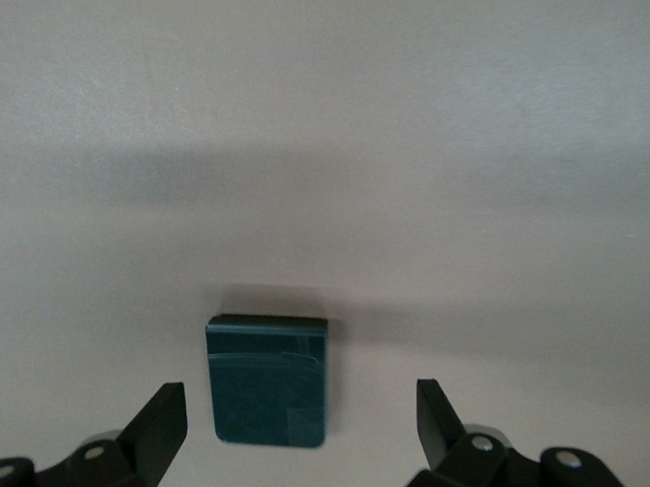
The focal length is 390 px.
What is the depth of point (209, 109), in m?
0.211
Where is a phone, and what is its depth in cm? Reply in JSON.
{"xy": [266, 378], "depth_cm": 22.9}
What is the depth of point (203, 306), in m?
0.241
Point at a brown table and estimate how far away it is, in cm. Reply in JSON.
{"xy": [325, 152], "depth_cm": 21.2}
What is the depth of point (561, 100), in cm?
19.6
